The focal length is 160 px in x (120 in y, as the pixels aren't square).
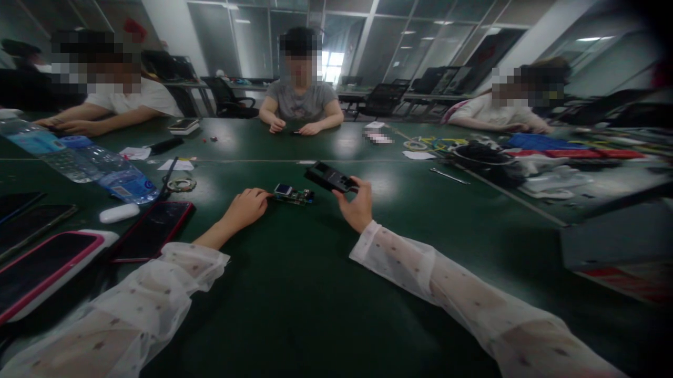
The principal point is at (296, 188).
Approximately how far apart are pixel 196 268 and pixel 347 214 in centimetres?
27.7

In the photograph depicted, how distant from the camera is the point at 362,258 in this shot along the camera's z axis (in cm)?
28.3

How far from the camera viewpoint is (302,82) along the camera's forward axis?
3.134 ft

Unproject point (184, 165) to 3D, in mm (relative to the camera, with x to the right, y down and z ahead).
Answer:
(-392, -107, 568)

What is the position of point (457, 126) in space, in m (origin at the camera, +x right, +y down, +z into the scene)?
(1.189, -0.609, 1.204)

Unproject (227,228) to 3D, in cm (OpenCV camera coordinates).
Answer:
(-13.1, 9.8, 30.5)

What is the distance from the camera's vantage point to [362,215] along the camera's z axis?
31.6cm

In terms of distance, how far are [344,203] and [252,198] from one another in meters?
0.204

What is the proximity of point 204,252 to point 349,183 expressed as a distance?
30.9 centimetres

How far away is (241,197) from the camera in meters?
0.378

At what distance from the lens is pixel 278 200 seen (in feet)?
1.358

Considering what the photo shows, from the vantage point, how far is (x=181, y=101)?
8.432 feet

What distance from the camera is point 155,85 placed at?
1015 millimetres

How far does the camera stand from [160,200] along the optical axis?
400mm

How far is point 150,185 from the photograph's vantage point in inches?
15.84
